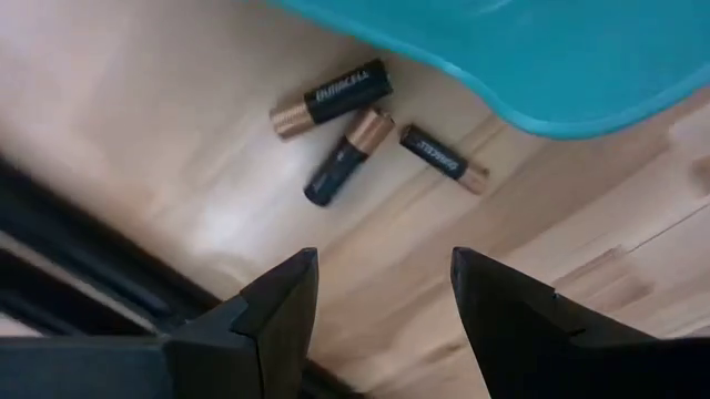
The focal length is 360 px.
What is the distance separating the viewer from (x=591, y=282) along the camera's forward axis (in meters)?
0.194

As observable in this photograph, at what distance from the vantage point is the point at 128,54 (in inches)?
5.63

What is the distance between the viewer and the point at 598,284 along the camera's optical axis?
0.638 ft

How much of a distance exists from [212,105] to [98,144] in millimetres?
60

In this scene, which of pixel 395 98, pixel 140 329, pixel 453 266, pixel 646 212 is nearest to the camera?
pixel 453 266

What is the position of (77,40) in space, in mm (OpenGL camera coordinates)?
(-111, 65, -141)

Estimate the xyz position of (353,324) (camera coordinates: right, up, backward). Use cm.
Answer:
(-0.3, -7.3, -21.7)

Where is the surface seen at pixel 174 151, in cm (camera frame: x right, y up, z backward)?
(-8.4, 2.4, -16.3)

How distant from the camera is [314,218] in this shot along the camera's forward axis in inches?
7.07

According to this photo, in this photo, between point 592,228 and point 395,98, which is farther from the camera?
point 592,228

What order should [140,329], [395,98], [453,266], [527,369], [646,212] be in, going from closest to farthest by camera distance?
[527,369] → [453,266] → [395,98] → [646,212] → [140,329]

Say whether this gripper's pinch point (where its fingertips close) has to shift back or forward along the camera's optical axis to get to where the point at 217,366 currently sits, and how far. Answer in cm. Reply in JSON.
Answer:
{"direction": "back", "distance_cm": 6.7}

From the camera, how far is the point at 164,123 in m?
0.157

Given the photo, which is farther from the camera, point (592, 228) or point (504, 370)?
point (592, 228)

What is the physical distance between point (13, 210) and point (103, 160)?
0.049m

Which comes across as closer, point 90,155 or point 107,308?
point 90,155

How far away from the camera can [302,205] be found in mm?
175

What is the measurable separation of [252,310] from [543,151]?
143 millimetres

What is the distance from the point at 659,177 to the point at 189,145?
21.4cm

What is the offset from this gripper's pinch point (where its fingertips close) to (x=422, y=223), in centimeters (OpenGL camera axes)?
(2.2, 0.9, -6.9)

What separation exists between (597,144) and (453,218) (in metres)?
0.070

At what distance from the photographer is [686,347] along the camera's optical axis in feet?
0.133

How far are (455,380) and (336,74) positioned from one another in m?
0.212

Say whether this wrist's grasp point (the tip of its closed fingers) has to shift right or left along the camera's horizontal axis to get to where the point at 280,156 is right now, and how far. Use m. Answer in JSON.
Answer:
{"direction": "left", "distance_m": 0.045}

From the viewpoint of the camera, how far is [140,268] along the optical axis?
0.191m

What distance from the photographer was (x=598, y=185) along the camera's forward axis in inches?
6.49

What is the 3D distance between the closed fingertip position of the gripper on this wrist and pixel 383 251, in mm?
79
